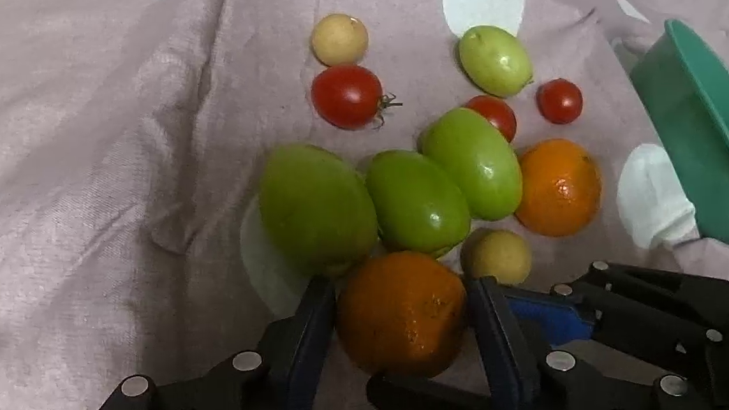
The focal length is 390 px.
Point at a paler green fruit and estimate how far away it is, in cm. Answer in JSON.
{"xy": [317, 213], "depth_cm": 11.4}
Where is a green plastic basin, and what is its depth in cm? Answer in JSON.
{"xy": [696, 106], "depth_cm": 19.6}
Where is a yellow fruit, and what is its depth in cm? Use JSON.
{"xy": [338, 35], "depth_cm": 17.1}
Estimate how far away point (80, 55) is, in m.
0.130
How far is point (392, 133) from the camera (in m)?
0.180
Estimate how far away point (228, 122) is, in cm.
13.9
